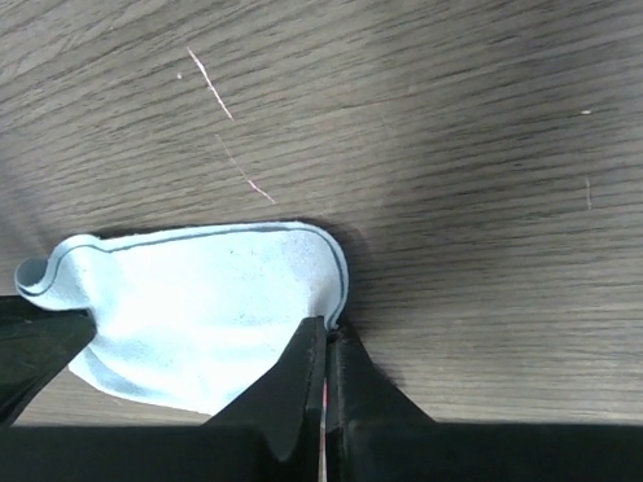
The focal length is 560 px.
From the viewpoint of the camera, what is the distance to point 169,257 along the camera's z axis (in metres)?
0.16

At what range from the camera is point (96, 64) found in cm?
13.3

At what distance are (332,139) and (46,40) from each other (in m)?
0.07

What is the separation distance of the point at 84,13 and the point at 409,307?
3.90 inches

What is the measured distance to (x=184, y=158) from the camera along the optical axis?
13.8 centimetres

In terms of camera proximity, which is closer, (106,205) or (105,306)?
(106,205)

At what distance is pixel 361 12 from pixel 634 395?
99 millimetres

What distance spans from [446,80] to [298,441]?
0.07 meters

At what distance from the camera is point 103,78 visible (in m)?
0.14

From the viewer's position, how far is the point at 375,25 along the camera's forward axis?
10.0 cm

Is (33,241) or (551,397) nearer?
(551,397)

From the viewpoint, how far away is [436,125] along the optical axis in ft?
0.35

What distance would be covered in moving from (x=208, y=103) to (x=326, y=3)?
37 millimetres

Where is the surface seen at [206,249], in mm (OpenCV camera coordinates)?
(-30, 2, 151)

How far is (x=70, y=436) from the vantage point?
33 millimetres

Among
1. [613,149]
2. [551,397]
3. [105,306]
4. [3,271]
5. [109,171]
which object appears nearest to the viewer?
[613,149]

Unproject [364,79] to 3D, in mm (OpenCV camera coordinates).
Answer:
(8, -30, 107)

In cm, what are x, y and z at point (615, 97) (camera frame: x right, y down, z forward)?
(4.8, -2.3, 9.0)

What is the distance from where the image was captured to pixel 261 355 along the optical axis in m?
0.16

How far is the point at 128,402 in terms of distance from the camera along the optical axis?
0.23 meters

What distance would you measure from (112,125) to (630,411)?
0.14 metres

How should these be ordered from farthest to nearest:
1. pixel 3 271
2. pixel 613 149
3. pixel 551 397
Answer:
1. pixel 3 271
2. pixel 551 397
3. pixel 613 149

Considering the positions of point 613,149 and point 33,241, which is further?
point 33,241
